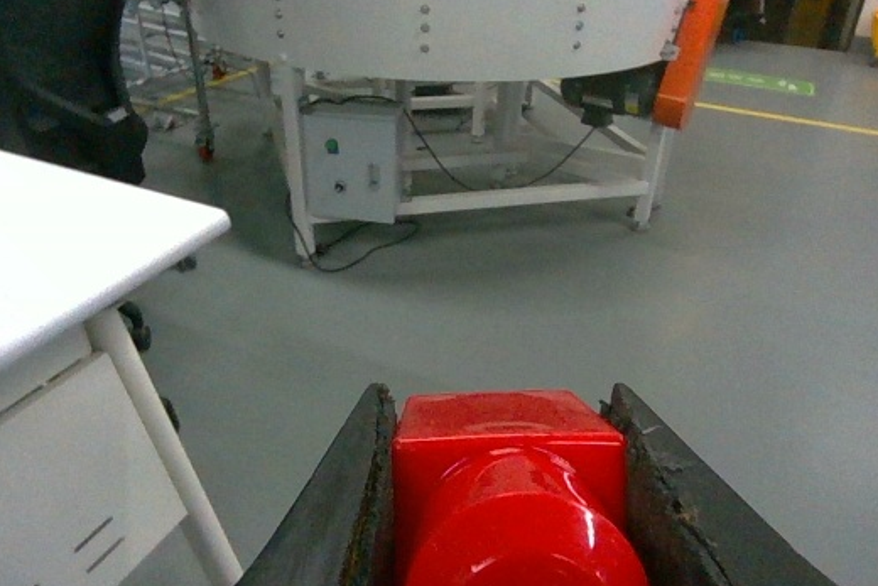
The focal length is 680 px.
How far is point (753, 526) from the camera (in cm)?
6.9
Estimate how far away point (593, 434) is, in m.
0.09
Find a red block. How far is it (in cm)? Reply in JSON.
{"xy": [514, 551], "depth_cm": 6.9}
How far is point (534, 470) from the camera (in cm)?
7.8
